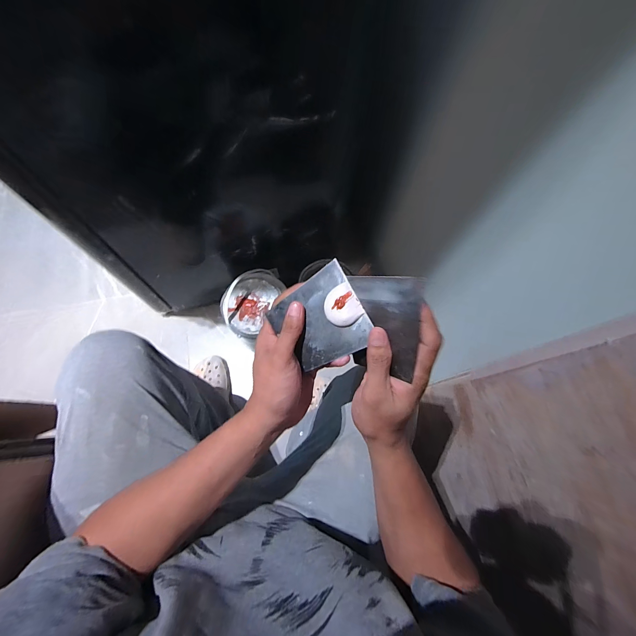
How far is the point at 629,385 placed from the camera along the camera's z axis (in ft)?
0.88

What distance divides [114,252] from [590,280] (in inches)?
32.00

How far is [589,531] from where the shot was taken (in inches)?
13.19

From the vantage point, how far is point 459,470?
58.9 centimetres

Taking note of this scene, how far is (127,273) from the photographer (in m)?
0.70

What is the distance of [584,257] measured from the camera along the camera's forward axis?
1.221 feet

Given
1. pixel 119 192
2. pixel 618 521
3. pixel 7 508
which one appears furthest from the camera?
pixel 119 192

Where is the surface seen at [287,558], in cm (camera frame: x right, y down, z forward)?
(-3.2, 25.5, 31.2)

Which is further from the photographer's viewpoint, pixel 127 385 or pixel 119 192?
pixel 119 192

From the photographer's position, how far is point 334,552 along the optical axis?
12.24 inches

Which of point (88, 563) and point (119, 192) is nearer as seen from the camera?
point (88, 563)

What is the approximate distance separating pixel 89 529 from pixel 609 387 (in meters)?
0.52

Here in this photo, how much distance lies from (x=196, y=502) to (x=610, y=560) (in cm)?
44.4

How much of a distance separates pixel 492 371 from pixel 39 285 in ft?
4.35

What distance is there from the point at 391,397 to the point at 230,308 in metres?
0.55

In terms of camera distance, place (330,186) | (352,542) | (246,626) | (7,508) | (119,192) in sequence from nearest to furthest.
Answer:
(246,626), (7,508), (352,542), (119,192), (330,186)

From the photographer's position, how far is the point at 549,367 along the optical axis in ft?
1.15

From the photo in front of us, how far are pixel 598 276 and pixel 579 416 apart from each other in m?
0.17

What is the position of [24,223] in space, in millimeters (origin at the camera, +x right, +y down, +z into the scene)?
(-1016, -328, 1015)

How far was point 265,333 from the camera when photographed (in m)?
0.33

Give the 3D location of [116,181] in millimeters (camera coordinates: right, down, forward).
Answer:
(-337, -229, 492)

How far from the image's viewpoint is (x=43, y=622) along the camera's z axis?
20.5 centimetres

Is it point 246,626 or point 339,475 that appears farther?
point 339,475
